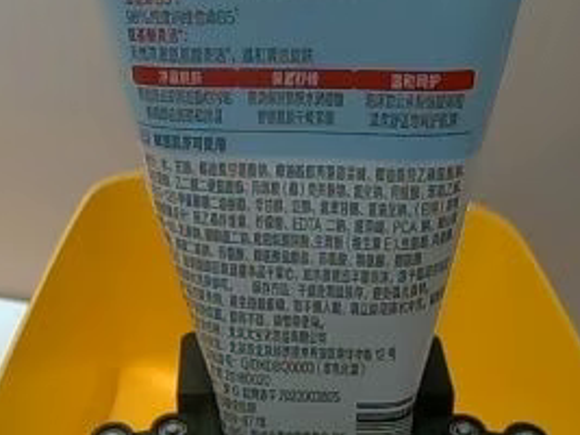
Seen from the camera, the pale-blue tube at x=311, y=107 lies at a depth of 0.13 metres.
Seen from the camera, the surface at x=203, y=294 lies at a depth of 0.15 metres.
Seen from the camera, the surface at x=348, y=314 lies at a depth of 0.14 metres.
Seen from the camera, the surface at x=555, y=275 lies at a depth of 0.47 metres.
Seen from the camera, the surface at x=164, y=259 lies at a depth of 0.43 metres.
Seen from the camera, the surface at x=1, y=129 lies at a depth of 0.46 metres.
